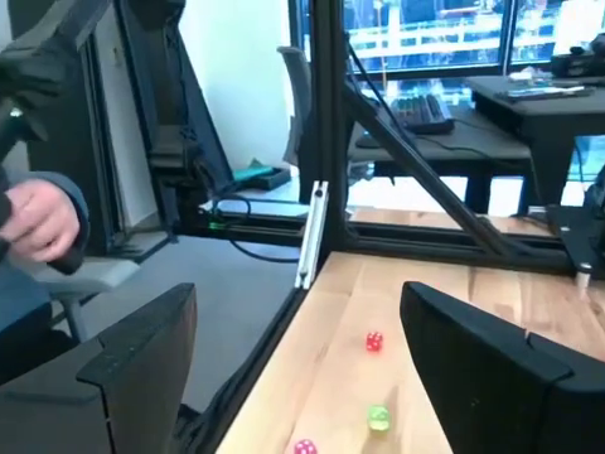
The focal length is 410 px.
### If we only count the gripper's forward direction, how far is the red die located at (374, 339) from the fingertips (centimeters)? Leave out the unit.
24.2

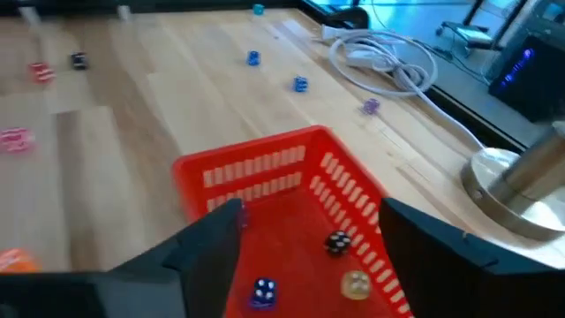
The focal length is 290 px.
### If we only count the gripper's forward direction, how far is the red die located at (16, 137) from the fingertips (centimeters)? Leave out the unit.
11.3

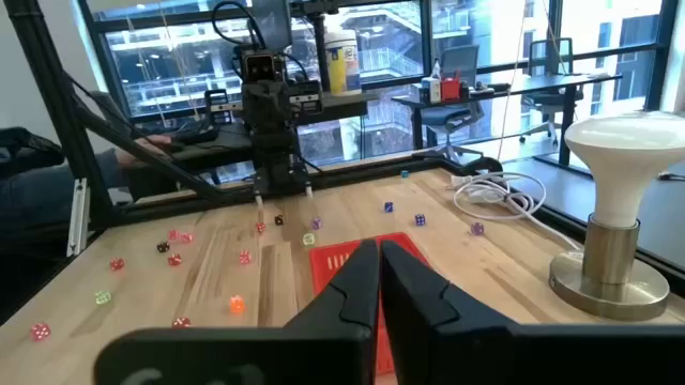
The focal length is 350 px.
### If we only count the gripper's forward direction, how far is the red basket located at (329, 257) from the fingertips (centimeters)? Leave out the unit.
24.3

